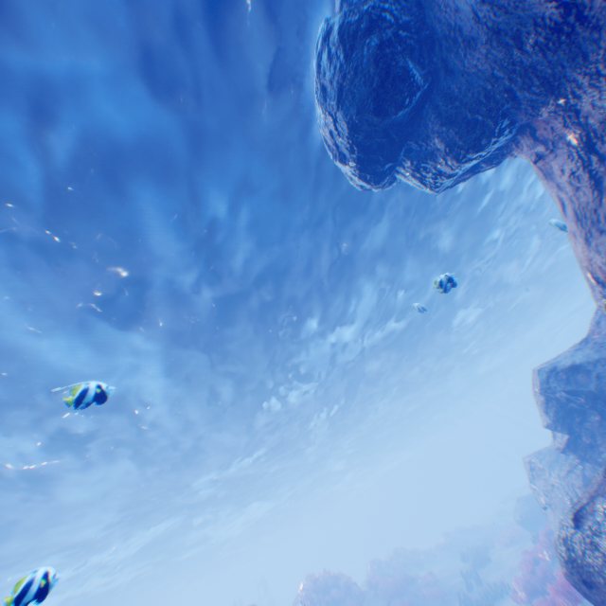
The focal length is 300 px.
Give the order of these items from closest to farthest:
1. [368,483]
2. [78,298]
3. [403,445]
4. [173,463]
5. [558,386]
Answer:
1. [558,386]
2. [78,298]
3. [173,463]
4. [403,445]
5. [368,483]

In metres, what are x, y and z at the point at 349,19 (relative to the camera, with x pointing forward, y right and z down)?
(4.84, 0.75, -4.53)

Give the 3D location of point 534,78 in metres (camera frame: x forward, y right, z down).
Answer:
(4.49, 3.43, -3.33)

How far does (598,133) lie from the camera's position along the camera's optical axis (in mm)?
4535

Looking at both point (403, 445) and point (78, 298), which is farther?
point (403, 445)

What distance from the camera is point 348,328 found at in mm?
17578

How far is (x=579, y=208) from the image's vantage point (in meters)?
5.25

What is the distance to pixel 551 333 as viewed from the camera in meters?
45.6

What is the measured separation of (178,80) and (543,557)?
71.9 feet

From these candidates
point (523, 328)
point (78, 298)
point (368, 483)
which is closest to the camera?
point (78, 298)

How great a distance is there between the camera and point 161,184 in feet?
26.7

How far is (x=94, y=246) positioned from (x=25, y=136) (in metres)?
2.81

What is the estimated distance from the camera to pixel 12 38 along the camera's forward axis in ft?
17.9

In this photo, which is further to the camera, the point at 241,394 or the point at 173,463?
the point at 173,463

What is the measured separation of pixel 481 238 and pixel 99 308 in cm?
1903

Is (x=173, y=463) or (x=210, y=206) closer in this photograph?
(x=210, y=206)

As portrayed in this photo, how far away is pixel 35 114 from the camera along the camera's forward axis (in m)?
6.21

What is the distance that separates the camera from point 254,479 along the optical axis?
28000 mm

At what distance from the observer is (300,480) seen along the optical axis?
118ft

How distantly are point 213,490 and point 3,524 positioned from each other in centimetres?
1341

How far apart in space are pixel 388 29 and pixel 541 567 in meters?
19.1

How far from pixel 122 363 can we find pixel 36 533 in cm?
1442

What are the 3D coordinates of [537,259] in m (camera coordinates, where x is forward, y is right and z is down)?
(23.67, 18.31, -3.37)
